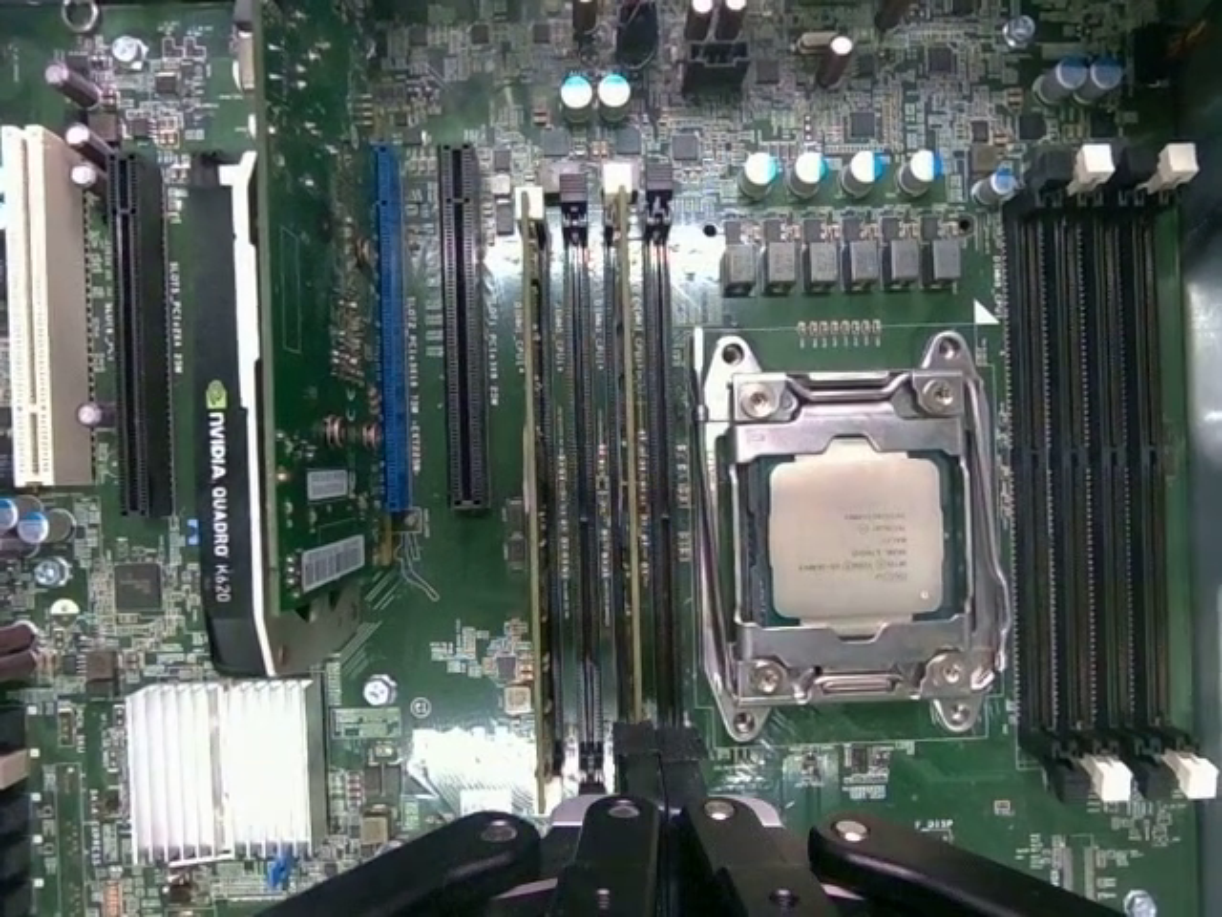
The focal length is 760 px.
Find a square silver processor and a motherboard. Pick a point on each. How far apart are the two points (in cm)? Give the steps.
Square silver processor: pixel (829, 472), depth ≈ 18.8 cm
Motherboard: pixel (506, 381), depth ≈ 19.4 cm
Offset in the image plane ≈ 8.4 cm
Depth offset = 19.4 - 18.8 = 0.6 cm
Distance = sqrt(offset in the image plane^2 + depth offset^2) = sqrt(8.4^2 + 0.6^2) = 8.4 cm
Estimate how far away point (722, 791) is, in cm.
19.4
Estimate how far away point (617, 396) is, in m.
0.193
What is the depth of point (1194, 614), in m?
0.195
